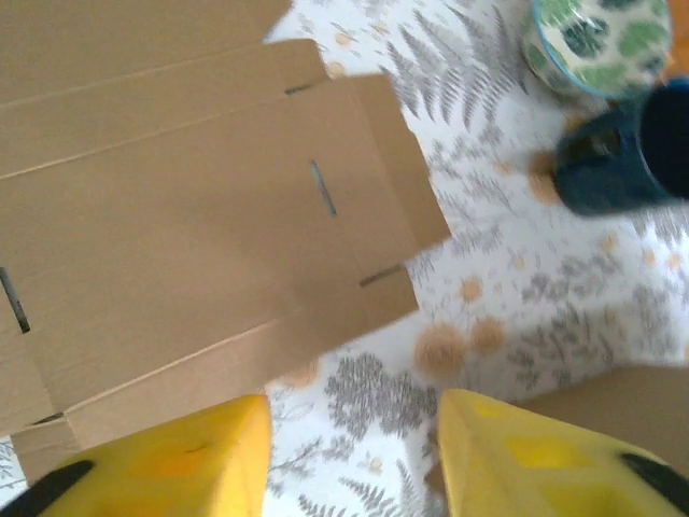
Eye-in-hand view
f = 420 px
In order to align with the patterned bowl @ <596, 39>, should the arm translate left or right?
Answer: right
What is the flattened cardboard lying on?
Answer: a white cloth with a plant print
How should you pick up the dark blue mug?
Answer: Keep it upright and grip it gently but firmly
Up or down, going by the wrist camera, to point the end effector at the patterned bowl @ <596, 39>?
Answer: up
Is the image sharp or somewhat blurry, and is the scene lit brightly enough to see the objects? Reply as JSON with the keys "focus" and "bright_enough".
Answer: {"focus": "somewhat blurry", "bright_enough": true}
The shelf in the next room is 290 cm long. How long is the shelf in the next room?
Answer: 290 cm
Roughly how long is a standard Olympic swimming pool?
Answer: A standard Olympic swimming pool is 50 metres long.
